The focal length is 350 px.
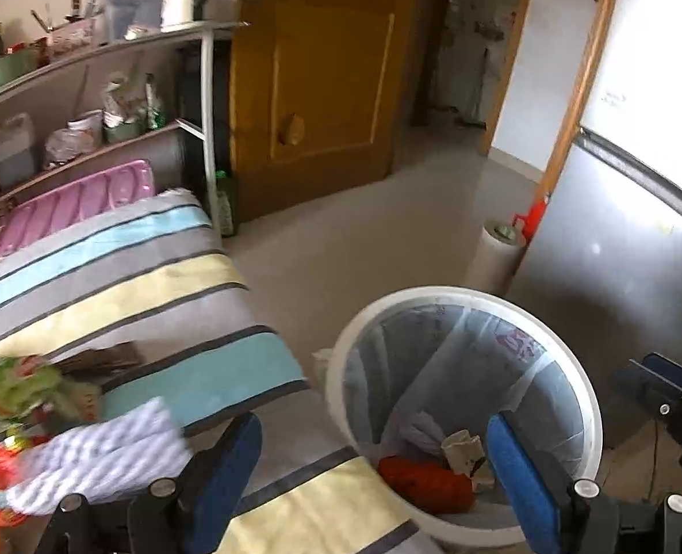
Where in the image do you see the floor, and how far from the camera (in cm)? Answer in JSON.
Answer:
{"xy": [378, 225], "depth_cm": 136.1}

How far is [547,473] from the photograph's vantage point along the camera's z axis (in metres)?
0.067

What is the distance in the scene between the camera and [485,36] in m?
2.735

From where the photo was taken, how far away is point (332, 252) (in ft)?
3.925

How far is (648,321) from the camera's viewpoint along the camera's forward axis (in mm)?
493

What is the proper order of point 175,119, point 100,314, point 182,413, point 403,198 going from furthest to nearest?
point 403,198 > point 175,119 > point 100,314 > point 182,413

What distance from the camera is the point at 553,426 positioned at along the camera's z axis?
281 millimetres

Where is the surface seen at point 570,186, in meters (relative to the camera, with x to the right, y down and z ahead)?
(0.434, -0.189, 0.565)

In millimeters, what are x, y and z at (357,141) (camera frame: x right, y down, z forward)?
(61, -584, 1444)

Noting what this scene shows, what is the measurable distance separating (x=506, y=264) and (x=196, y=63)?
1232mm

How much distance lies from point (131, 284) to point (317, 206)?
1.209 m

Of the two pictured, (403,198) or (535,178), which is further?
(535,178)

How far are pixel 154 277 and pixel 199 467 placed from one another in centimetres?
22.6

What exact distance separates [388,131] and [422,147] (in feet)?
2.727

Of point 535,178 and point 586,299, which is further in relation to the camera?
point 535,178

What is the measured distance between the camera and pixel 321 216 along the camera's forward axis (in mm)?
1373

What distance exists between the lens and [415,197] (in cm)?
160.1

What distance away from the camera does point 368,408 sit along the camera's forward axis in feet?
1.205
